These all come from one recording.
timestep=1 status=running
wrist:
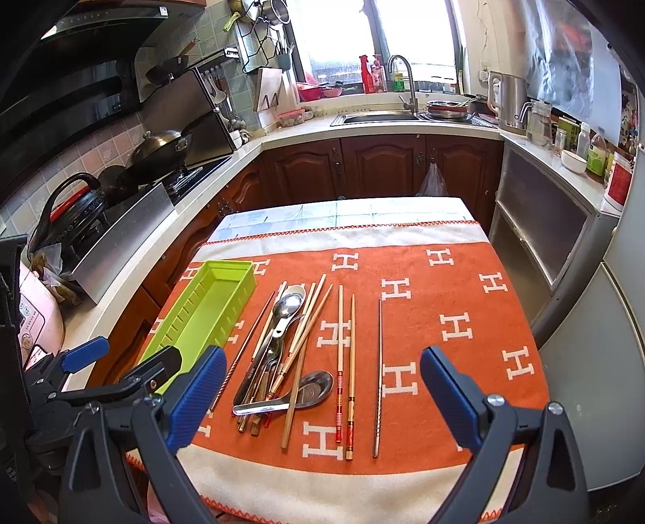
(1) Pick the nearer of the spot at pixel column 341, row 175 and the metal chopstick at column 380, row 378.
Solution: the metal chopstick at column 380, row 378
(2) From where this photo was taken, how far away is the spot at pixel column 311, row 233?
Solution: 525 mm
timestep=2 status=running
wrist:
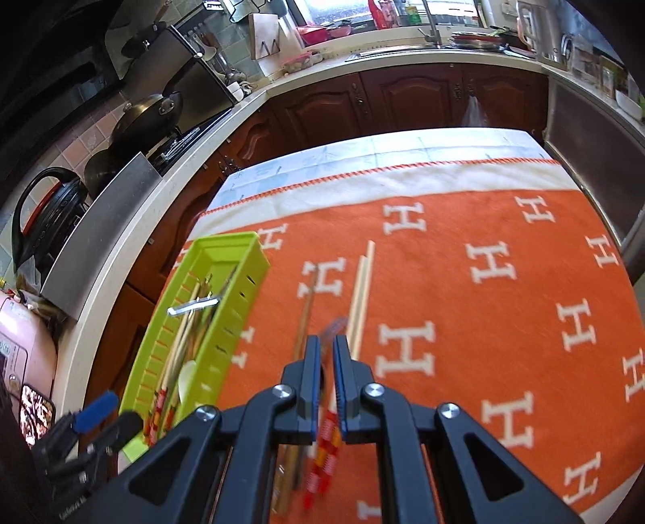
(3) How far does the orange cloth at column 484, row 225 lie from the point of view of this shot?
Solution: 222 mm
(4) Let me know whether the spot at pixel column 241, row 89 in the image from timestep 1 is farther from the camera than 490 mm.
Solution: yes
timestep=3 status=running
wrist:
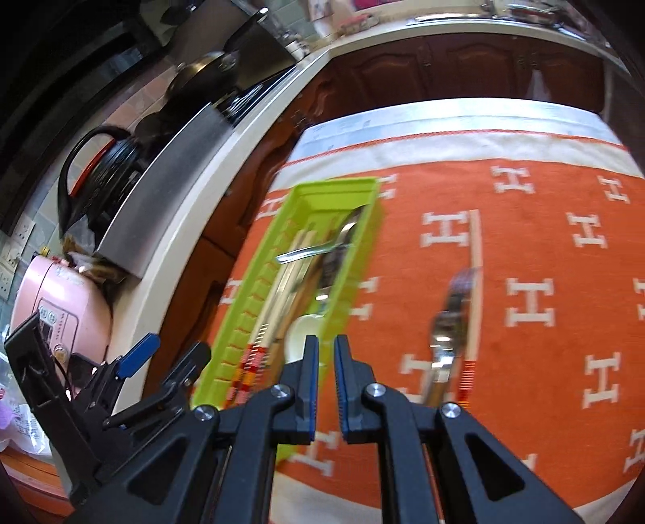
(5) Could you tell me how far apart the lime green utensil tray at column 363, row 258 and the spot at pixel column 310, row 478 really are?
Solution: 220 mm
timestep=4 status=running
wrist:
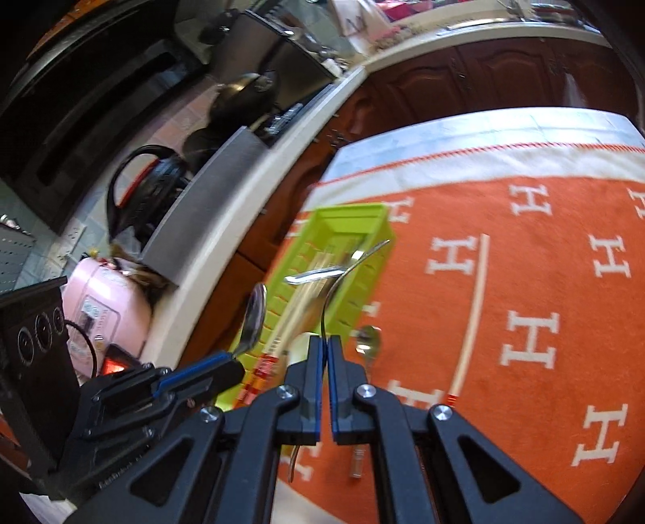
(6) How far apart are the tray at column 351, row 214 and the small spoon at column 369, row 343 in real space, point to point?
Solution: 157 mm
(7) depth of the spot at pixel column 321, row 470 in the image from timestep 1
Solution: 210 mm
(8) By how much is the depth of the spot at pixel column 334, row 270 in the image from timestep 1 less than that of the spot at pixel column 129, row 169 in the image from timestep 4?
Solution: 183 mm
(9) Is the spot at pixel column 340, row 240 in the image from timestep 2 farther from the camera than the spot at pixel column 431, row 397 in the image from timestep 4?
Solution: yes
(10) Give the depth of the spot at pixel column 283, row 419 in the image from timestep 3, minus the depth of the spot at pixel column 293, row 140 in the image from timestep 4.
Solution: -396 mm
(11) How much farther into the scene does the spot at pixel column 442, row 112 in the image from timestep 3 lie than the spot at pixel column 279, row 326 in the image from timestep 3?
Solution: 58 mm
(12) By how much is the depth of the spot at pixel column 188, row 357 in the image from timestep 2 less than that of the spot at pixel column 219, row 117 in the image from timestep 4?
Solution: 318 mm
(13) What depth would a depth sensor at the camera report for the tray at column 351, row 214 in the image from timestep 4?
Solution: 293 mm
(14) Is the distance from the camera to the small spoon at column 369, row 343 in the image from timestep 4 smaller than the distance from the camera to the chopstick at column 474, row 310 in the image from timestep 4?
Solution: no
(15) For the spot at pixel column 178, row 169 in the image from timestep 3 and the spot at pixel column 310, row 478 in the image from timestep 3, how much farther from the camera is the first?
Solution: 170 mm
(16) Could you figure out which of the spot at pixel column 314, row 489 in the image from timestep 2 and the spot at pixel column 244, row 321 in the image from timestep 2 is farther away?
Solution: the spot at pixel column 244, row 321 in the image from timestep 2
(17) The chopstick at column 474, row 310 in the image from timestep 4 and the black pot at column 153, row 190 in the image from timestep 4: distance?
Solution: 606 mm
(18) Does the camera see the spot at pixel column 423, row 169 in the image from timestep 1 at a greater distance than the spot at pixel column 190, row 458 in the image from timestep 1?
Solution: yes
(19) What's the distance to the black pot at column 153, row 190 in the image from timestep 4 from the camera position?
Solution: 430 mm
